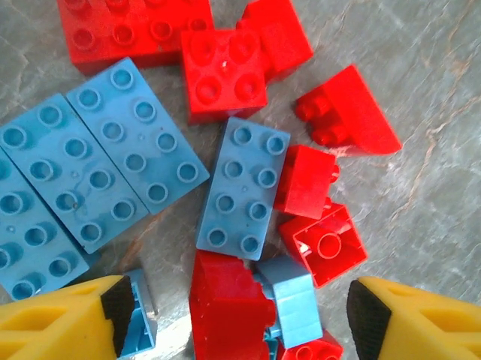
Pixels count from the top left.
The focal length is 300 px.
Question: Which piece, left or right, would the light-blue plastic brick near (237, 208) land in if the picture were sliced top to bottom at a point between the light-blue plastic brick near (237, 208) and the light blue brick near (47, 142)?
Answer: Right

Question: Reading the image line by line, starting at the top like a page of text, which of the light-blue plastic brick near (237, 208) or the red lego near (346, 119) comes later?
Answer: The light-blue plastic brick

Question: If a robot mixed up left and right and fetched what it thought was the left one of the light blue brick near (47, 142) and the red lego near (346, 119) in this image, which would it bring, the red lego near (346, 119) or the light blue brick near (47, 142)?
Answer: The red lego

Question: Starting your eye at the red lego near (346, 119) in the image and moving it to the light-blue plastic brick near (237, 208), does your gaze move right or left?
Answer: Left

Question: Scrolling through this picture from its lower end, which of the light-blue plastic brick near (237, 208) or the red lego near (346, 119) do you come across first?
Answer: The light-blue plastic brick

